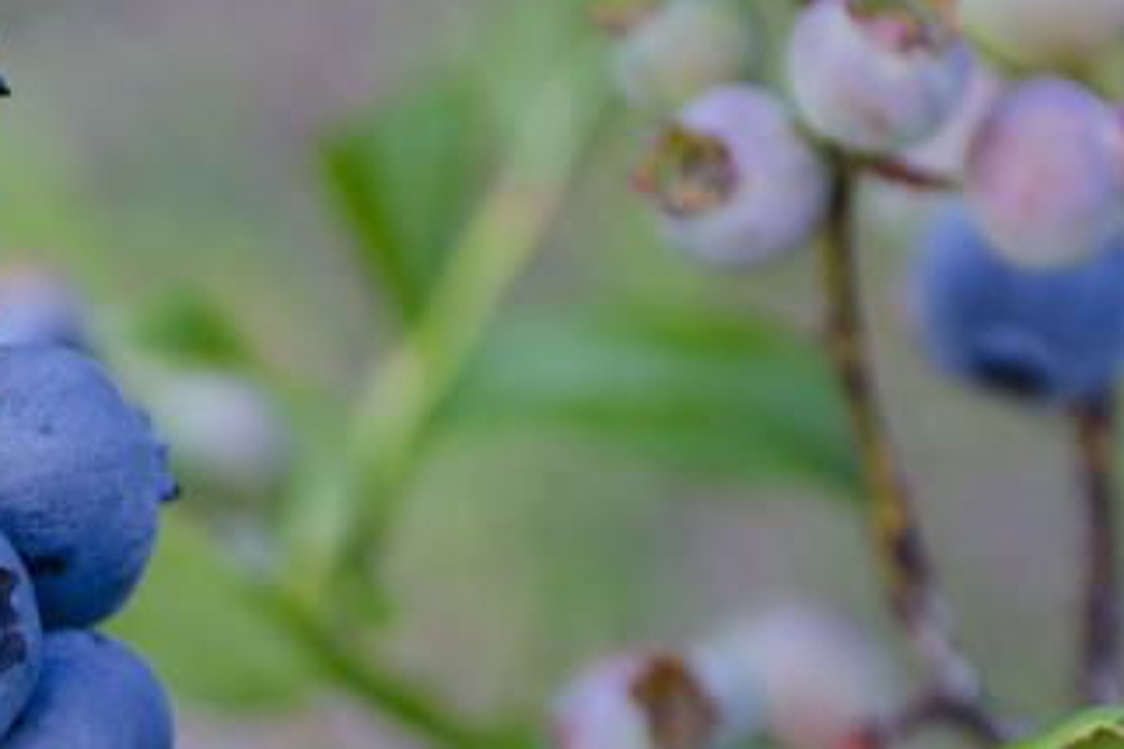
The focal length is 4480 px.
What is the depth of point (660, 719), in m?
0.302
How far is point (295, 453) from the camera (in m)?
0.383
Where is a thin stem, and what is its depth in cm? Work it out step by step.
Location: (1101, 554)
Opposite edges: (1097, 397), (1104, 701)
Size in pixels = sqrt((1104 - 1097)^2 + (701 - 397)^2) = 304 px
Real size: about 2.1 cm
Distance from the camera = focal length * real size / size in pixels = 4480 * 2.1 / 304 = 30.9 cm
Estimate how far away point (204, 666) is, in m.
0.322
